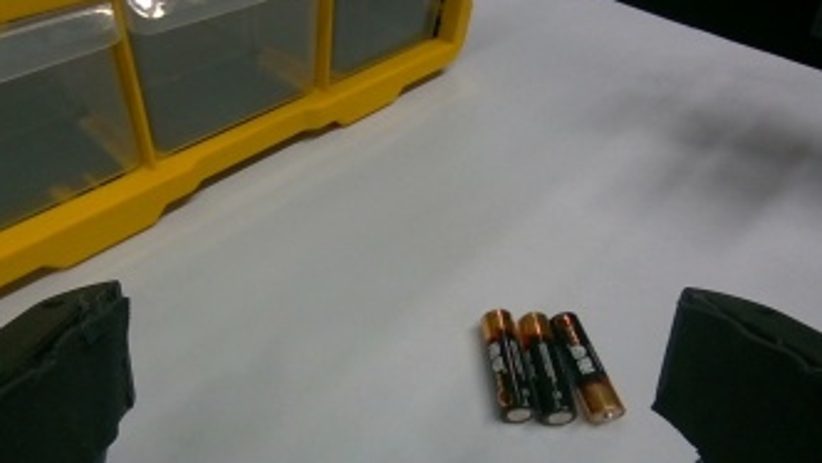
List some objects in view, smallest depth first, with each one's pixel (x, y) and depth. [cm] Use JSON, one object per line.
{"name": "black and copper battery", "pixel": [513, 394], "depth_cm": 21.1}
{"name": "black and copper battery", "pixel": [553, 394], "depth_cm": 21.2}
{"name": "black and copper battery", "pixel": [580, 362], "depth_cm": 22.3}

